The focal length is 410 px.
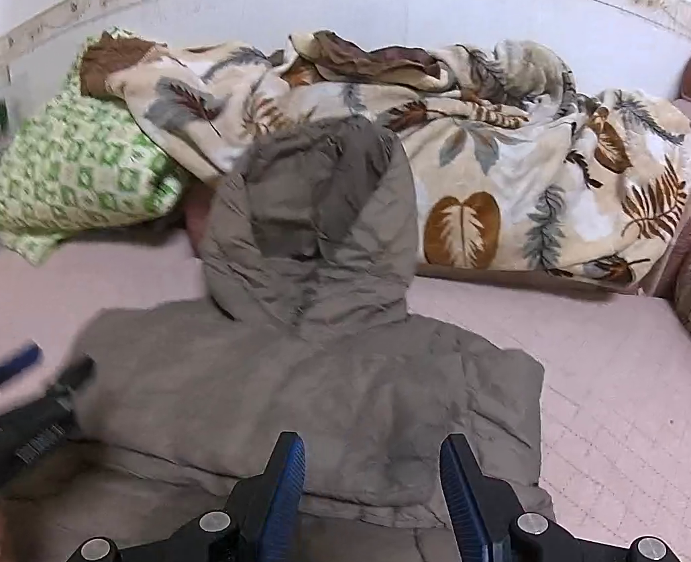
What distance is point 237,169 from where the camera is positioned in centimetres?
49.4

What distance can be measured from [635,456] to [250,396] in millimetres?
392

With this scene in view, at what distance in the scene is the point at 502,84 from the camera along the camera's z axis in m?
0.62

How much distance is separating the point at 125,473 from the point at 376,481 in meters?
0.21

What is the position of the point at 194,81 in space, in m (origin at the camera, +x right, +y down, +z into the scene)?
(-0.256, -0.343, 0.609)

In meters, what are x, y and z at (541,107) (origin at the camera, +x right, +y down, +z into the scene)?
(0.333, -0.315, 0.622)

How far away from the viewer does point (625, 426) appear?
358mm

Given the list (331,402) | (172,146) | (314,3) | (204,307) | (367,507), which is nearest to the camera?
(367,507)

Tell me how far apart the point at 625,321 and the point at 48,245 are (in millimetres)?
1021

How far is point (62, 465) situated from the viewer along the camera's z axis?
28.9 centimetres

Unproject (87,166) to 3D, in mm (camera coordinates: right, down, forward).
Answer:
(-414, -196, 554)

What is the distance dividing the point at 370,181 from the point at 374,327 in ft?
0.61

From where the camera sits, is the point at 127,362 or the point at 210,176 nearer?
the point at 127,362

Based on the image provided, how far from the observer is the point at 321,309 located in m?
0.46

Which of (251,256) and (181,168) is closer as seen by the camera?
(251,256)

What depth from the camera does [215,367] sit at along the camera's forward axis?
1.150ft

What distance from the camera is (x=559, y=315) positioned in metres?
0.53

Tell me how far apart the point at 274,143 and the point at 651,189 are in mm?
564

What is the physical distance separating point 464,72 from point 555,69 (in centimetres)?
16.2

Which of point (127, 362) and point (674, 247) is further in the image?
point (674, 247)

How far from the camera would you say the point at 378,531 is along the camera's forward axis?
0.26 meters

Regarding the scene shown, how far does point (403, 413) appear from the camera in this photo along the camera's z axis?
302 mm

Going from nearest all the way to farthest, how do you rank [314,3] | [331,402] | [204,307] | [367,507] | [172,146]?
[367,507], [331,402], [204,307], [172,146], [314,3]
